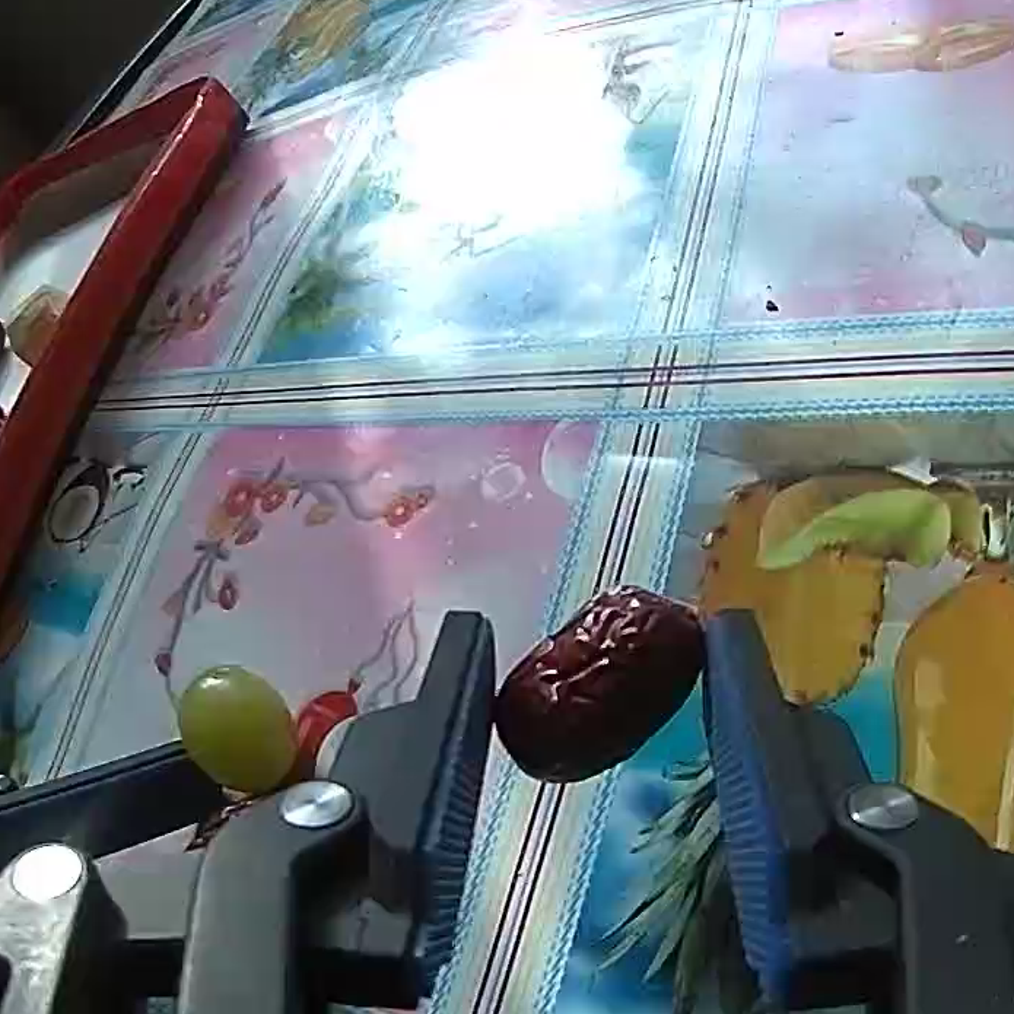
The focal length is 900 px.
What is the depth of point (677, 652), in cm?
11.7
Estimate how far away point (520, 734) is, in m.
0.115
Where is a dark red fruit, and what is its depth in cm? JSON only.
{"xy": [598, 687], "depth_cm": 11.4}
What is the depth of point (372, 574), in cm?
19.2
